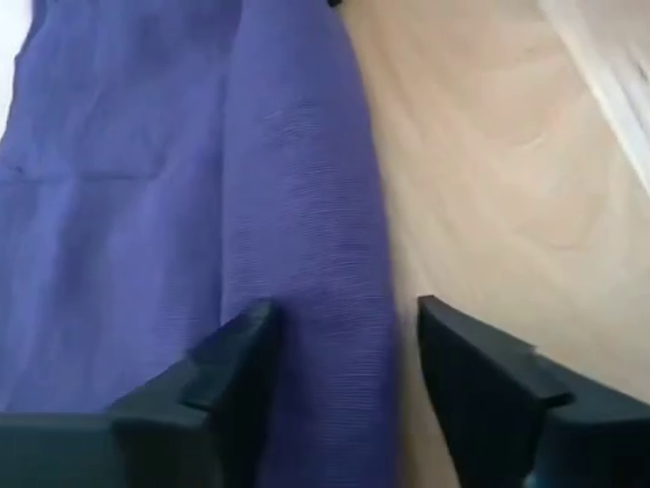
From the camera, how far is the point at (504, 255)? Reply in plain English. The point at (504, 255) is at a depth of 4.3 inches.
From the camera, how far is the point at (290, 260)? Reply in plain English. The point at (290, 260) is at a depth of 4.3 inches.
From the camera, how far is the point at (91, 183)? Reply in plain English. The point at (91, 183) is at a depth of 5.7 inches.
